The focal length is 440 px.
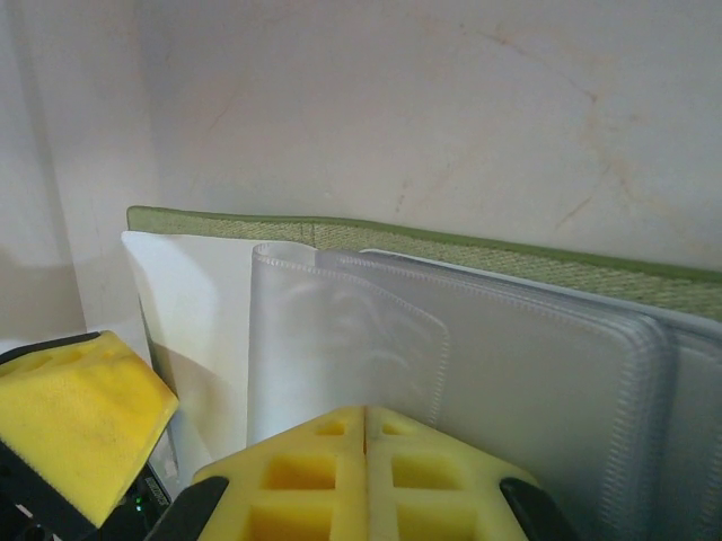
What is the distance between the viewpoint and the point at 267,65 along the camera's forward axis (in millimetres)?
116

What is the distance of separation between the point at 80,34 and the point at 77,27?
0.41 inches

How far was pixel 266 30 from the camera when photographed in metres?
0.113

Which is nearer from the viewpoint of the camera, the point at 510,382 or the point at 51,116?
the point at 510,382

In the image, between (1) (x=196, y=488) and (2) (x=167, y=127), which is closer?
(1) (x=196, y=488)

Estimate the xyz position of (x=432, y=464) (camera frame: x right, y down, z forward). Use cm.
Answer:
(1.2, 3.2, 7.2)

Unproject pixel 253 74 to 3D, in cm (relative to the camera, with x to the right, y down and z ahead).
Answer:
(-2.9, -5.5, 12.3)

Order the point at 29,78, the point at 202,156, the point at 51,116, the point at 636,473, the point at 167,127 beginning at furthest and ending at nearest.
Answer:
1. the point at 29,78
2. the point at 51,116
3. the point at 167,127
4. the point at 202,156
5. the point at 636,473

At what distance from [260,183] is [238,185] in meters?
0.014

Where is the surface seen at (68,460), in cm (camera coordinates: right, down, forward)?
(-8.9, 5.8, 13.4)

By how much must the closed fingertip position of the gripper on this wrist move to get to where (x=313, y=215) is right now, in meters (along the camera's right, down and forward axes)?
(-0.013, -0.047, 0.018)

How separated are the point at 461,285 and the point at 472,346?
1.1 centimetres

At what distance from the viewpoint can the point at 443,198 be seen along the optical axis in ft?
0.261

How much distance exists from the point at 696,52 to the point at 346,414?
0.075 metres

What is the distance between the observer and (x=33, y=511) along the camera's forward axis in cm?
14.1

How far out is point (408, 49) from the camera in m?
0.079

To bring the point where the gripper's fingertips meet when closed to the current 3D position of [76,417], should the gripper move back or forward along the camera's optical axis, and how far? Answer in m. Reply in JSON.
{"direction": "forward", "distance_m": 0.040}

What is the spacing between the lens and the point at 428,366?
0.289 ft

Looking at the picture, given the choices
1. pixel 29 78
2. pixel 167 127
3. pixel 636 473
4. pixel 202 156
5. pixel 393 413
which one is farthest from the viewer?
pixel 29 78

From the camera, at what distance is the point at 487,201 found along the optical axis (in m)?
0.072

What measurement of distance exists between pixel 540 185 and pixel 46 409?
146 mm

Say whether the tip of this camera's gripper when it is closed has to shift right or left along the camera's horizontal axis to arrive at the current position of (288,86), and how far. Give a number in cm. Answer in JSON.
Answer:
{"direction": "left", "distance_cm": 1.9}

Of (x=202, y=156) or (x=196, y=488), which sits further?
(x=202, y=156)

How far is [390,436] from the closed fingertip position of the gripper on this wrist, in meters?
0.018

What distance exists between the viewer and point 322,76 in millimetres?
100

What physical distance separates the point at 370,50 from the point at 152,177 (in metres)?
0.163

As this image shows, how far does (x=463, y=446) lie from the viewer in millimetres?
73
